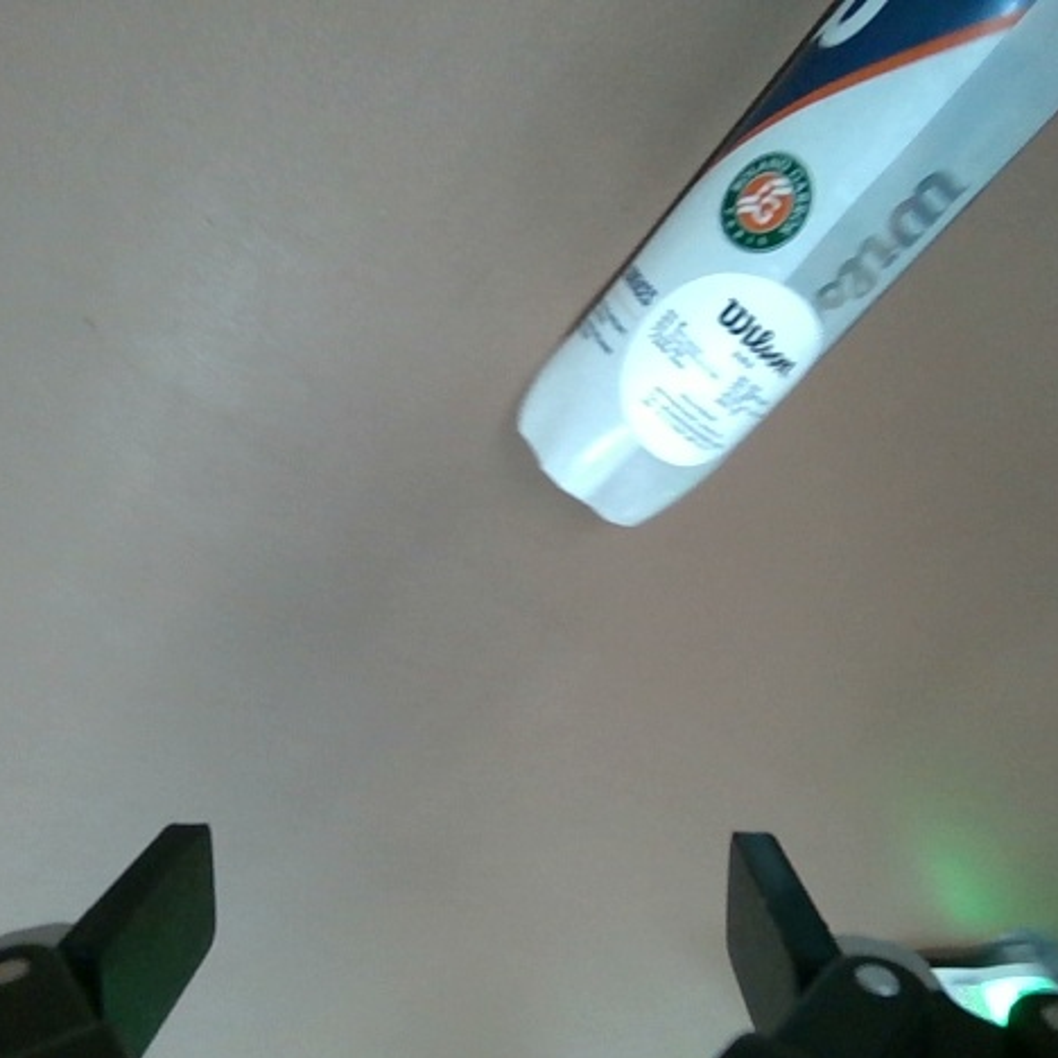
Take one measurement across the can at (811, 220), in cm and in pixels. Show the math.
True size ≈ 7.0 cm
Endpoints: (728, 140), (882, 289)
Apparent size = √((882 − 728)² + (289 − 140)²) = 214 px
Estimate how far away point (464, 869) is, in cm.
54.3
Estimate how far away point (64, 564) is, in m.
0.42
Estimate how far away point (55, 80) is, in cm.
31.2
